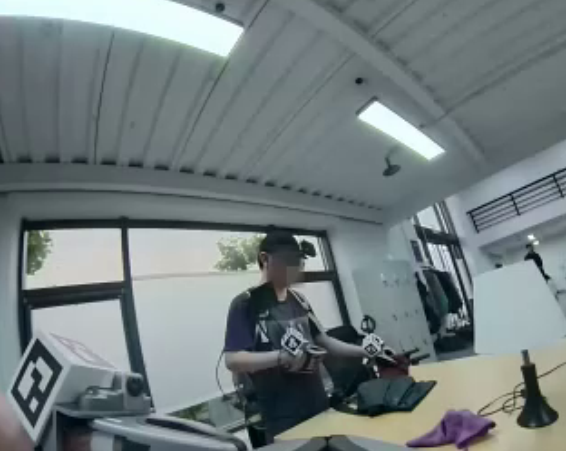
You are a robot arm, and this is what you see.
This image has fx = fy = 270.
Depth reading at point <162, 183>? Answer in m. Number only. 2.57
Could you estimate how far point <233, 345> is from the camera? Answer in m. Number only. 0.93
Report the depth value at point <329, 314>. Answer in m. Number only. 3.42
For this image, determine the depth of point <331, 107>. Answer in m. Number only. 2.38
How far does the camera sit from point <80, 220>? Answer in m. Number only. 2.39
